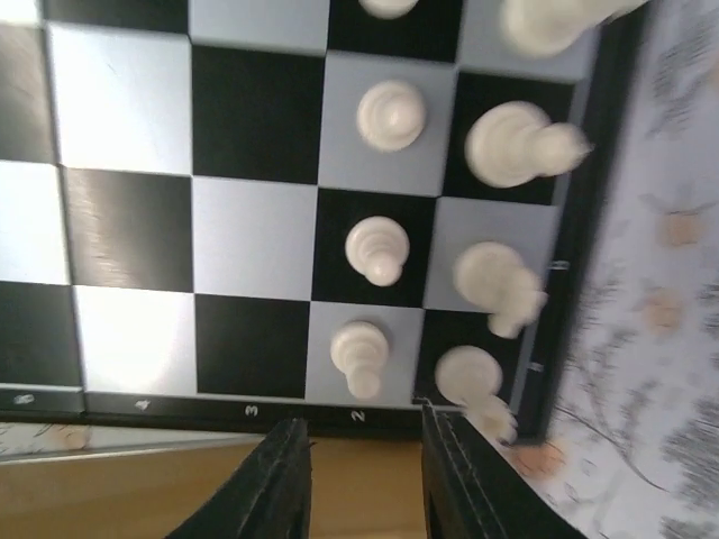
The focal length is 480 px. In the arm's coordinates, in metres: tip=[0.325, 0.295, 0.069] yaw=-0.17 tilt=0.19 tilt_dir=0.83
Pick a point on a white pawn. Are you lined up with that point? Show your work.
White pawn: pixel (376, 241)
Spot straight below the gripper: (363, 355)
Gap right in the image ≈ 0.003 m
Gap up in the image ≈ 0.033 m
Image right, in the arm's axes = (cos(yaw), sin(yaw)) = (cos(-0.17), sin(-0.17)) = (0.986, -0.169)
Image up, in the arm's axes = (-sin(yaw), cos(yaw)) = (0.169, 0.986)
Move = gap right × image right + gap up × image up = 0.003 × (0.986, -0.169) + 0.033 × (0.169, 0.986) = (0.009, 0.032) m
Target = tip + move = (0.325, 0.295) + (0.009, 0.032) = (0.334, 0.327) m
Distance to move = √(0.009² + 0.032²) = 0.033 m
Lined up (within 0.02 m)? 0.033 ≥ 0.02, so no
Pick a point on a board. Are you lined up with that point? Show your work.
Board: pixel (138, 176)
Spot straight below the gripper: (363, 355)
Gap right in the image ≈ -0.055 m
Gap up in the image ≈ 0.050 m
Image right, in the arm's axes = (cos(yaw), sin(yaw)) = (cos(-0.17), sin(-0.17)) = (0.986, -0.169)
Image up, in the arm's axes = (-sin(yaw), cos(yaw)) = (0.169, 0.986)
Move = gap right × image right + gap up × image up = -0.055 × (0.986, -0.169) + 0.050 × (0.169, 0.986) = (-0.046, 0.059) m
Target = tip + move = (0.325, 0.295) + (-0.046, 0.059) = (0.279, 0.354) m
Distance to move = √((-0.046)² + 0.059²) = 0.075 m
Lined up (within 0.02 m)? 0.075 ≥ 0.02, so no
